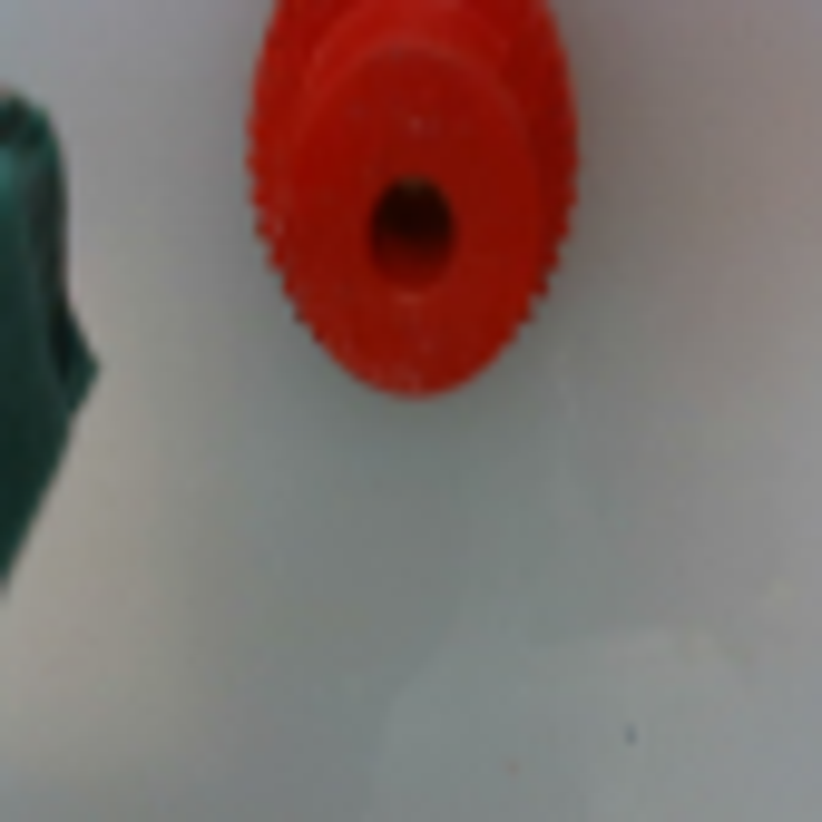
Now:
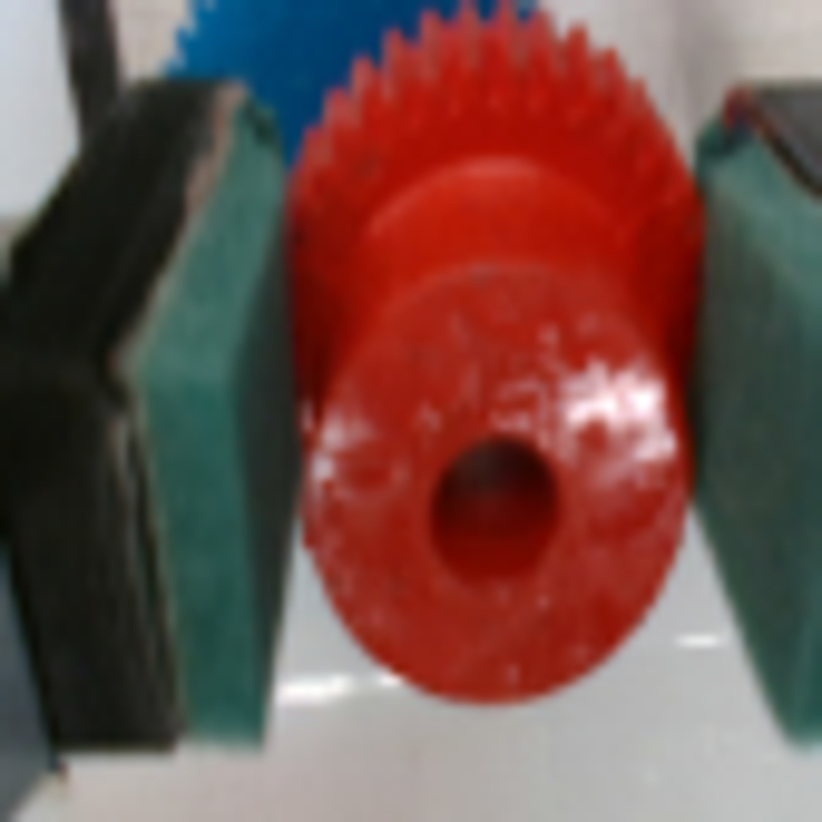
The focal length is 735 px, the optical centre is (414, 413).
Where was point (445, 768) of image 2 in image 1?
out of view
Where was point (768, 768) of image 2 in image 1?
out of view
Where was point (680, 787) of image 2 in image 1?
out of view
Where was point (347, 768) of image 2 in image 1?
out of view
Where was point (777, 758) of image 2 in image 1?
out of view
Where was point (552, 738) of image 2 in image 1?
out of view
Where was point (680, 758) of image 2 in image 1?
out of view
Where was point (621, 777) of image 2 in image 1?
out of view
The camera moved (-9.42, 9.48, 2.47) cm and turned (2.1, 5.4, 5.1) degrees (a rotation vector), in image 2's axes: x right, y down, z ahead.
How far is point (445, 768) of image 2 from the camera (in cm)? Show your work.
Match in image 1: out of view, so can't triangulate
Estimated depth ≈ 34.8 cm
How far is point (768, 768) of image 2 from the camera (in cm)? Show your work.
Match in image 1: out of view, so can't triangulate
Estimated depth ≈ 35.5 cm
